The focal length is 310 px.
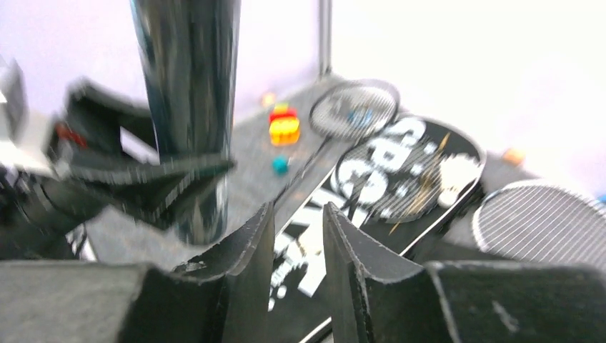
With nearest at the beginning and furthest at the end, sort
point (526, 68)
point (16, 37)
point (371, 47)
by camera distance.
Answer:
point (16, 37)
point (526, 68)
point (371, 47)

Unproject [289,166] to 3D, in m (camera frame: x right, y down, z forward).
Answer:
(-0.025, -0.013, 0.637)

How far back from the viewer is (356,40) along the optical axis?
2.635 ft

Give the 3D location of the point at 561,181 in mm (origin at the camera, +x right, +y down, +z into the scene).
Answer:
(495, 16, 583)

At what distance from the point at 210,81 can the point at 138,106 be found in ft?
0.392

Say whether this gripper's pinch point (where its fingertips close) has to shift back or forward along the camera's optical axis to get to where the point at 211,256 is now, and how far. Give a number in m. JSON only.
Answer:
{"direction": "back", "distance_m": 0.068}

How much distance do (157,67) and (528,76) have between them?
0.617 metres

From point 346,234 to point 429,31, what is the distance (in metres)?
0.677

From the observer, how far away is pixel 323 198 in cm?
56.2

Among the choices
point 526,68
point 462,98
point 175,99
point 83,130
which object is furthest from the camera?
point 462,98

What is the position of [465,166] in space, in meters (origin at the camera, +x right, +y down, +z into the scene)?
(0.280, -0.010, 0.525)

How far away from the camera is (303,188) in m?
0.596

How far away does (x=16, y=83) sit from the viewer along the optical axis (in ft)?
0.657

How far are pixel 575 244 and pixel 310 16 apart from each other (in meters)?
0.739

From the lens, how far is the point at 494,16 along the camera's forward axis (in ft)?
1.777

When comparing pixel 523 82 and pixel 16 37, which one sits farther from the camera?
pixel 523 82

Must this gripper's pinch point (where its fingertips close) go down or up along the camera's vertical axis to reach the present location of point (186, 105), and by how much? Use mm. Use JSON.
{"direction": "up", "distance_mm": 63}

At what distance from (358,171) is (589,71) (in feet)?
1.291

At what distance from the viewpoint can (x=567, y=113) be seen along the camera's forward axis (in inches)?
20.81

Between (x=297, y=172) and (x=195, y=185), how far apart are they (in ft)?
1.225

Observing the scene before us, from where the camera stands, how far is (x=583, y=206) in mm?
531

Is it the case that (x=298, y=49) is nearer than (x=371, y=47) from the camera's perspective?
No

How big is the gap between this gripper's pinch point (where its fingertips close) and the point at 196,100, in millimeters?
116

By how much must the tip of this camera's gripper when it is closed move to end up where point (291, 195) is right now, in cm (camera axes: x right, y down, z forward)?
(-1.8, 2.6, 43.7)

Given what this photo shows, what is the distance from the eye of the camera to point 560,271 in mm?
33

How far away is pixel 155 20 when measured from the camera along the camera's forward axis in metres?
0.173

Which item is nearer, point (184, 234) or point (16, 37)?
point (184, 234)
